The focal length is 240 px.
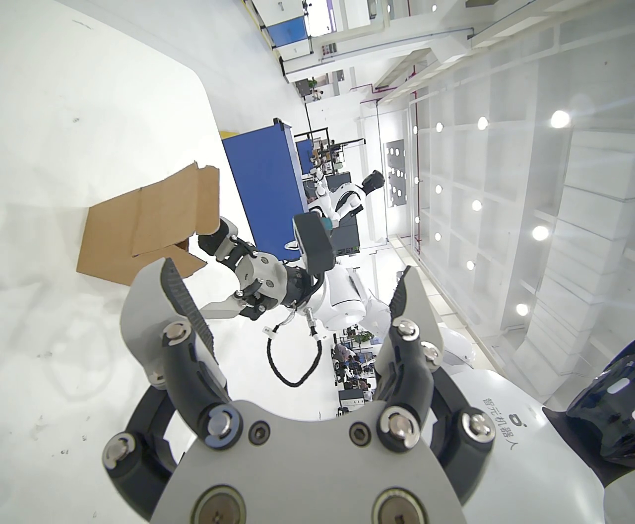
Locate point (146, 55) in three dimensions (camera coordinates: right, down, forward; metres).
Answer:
(-0.290, -0.378, 0.388)

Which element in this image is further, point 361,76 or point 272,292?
point 361,76

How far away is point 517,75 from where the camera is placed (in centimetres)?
346.0

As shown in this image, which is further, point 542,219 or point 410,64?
point 410,64

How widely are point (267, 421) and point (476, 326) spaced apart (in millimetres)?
6883

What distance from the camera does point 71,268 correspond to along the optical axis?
9.24 inches

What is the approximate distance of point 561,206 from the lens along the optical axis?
11.159 feet

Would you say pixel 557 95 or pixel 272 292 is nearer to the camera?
pixel 272 292

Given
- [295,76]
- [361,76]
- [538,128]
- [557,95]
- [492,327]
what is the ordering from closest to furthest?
[557,95]
[538,128]
[492,327]
[295,76]
[361,76]

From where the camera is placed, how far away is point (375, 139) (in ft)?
21.84

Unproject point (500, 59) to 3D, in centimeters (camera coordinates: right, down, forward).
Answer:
(327.3, -357.7, 367.8)

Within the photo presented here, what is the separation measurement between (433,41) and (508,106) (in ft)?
6.80

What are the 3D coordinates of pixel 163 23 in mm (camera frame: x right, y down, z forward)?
(-1115, -1868, 1640)

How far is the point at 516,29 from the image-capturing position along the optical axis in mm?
3053

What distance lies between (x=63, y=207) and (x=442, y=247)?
24.339ft

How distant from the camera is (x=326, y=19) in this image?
15.226ft

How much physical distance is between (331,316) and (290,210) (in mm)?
857

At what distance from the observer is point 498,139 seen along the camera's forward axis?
409.8cm

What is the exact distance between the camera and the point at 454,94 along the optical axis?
492.6cm

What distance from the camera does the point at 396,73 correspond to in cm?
628.9

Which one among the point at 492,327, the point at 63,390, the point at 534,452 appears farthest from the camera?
the point at 492,327

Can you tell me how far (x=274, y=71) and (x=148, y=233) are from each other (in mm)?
6636

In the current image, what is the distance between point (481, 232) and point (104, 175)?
6.09 meters
